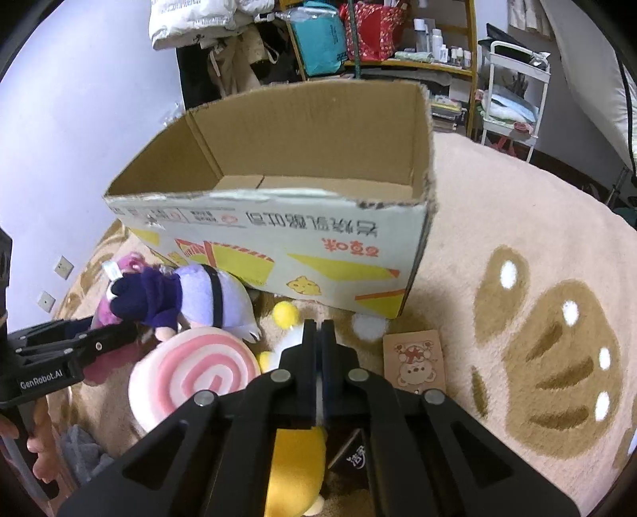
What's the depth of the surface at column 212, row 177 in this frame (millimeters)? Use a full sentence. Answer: The z-distance from the camera to the surface at column 212, row 177 is 273 mm.
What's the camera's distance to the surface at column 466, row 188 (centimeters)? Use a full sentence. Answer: In this image, the depth of the surface at column 466, row 188 is roughly 23.0 cm.
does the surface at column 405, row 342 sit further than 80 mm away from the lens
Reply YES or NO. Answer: YES
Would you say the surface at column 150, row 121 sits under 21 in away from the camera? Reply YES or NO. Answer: NO
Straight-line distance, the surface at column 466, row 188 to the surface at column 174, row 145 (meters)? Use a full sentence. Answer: From the surface at column 466, row 188 to the surface at column 174, row 145 it is 0.319 m.
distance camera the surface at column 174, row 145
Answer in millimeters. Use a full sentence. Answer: The surface at column 174, row 145 appears at a camera distance of 204 mm.
